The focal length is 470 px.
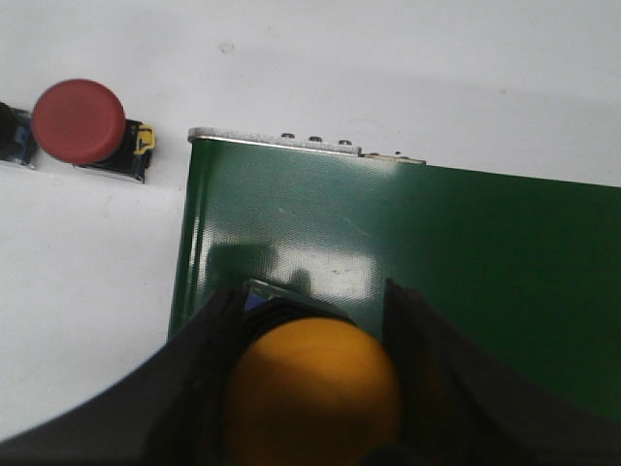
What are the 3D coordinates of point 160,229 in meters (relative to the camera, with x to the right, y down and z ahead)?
(-0.088, 0.011, 0.279)

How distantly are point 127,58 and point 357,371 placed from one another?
0.836 ft

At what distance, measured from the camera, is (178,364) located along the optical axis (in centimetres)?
8.3

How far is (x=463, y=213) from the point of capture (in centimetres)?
23.0

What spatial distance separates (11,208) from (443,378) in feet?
0.882

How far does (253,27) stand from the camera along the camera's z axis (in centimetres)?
30.1

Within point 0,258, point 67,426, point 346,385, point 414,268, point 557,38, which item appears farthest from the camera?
point 557,38

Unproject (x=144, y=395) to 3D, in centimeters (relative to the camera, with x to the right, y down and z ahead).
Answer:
(-2.6, 2.8, 7.3)

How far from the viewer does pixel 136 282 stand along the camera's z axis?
0.897ft

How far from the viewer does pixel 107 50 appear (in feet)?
0.942

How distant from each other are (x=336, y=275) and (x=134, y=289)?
0.126 meters

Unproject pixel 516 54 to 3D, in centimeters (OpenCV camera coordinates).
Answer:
(13.7, -10.5, 32.1)

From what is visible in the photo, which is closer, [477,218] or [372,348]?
[372,348]

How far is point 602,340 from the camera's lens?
0.755ft

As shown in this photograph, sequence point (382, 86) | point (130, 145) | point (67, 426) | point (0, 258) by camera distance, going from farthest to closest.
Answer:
point (382, 86), point (0, 258), point (130, 145), point (67, 426)

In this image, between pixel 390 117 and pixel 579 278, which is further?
pixel 390 117

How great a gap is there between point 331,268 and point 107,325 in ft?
0.454

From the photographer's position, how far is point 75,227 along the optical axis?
0.896ft

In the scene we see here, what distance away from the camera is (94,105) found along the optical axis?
21.2 cm

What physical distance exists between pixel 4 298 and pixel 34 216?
0.047 meters

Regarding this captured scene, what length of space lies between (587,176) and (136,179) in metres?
0.283

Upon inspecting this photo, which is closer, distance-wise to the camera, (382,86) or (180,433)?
(180,433)

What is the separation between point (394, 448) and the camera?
6.5cm
